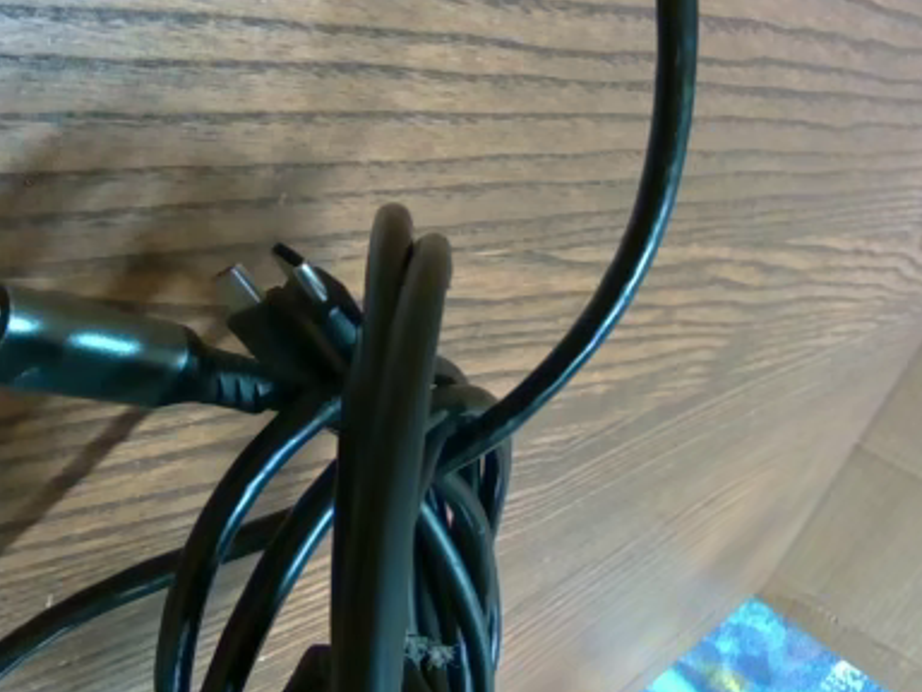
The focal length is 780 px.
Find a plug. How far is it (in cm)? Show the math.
Pixel: (30, 339)
Edges: (82, 396), (96, 303)
Apparent size = √((96 - 82)² + (396 - 303)²) = 94 px
Actual size ≈ 1.3 cm
Depth = focal length · actual size / apparent size = 780 · 1.3 / 94 = 10.8 cm
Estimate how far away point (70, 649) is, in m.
0.16
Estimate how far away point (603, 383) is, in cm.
27.6
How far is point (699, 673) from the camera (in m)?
1.00
